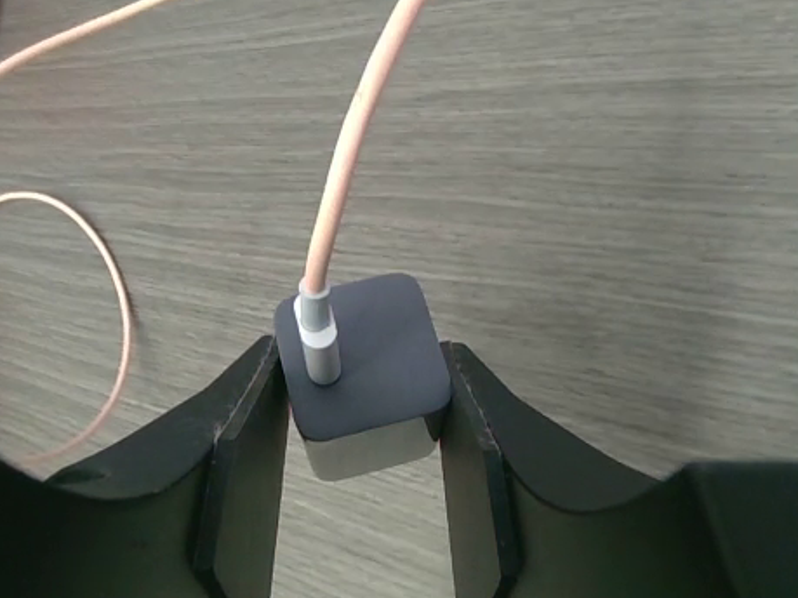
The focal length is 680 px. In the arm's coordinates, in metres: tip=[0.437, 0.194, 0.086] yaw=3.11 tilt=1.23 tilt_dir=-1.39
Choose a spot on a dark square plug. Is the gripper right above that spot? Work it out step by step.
Dark square plug: pixel (372, 355)
Going straight down, the gripper lands at: (365, 357)
Gap right in the picture ~ 0.012 m
Gap up in the picture ~ -0.004 m
Picture right, in the arm's axes = (cos(yaw), sin(yaw)) = (cos(3.11), sin(3.11)) = (-1.000, 0.032)
Picture up, in the arm's axes = (-sin(yaw), cos(yaw)) = (-0.032, -1.000)
Move = gap right * picture right + gap up * picture up = 0.012 * (-1.000, 0.032) + (-0.004) * (-0.032, -1.000) = (-0.012, 0.004) m
New position = tip + move = (0.437, 0.194) + (-0.012, 0.004) = (0.425, 0.198) m
Length of the move = sqrt((-0.012)**2 + 0.004**2) = 0.013 m
Lined up (within 0.02 m)? 0.013 < 0.02, so yes
